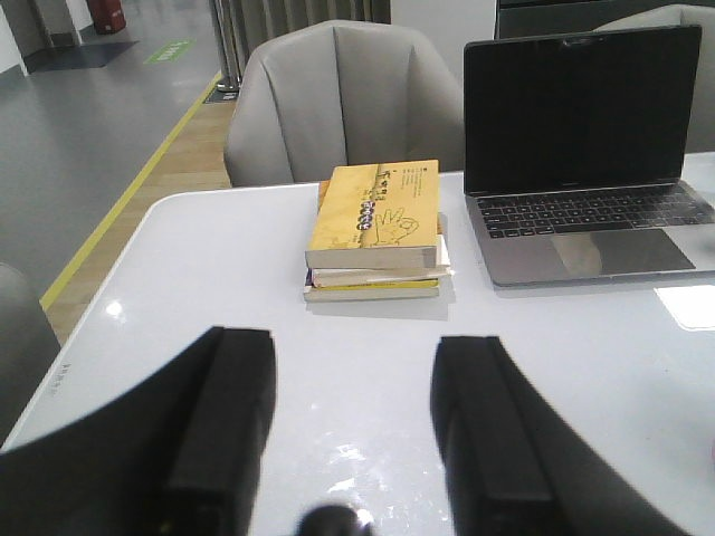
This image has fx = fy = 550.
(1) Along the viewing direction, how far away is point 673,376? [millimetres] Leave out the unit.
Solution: 499
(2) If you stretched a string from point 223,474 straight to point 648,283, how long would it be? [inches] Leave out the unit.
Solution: 24.8
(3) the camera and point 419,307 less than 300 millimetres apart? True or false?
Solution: False.
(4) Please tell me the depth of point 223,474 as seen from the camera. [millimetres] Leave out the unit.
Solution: 76
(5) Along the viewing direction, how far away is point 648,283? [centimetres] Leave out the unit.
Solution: 60.8
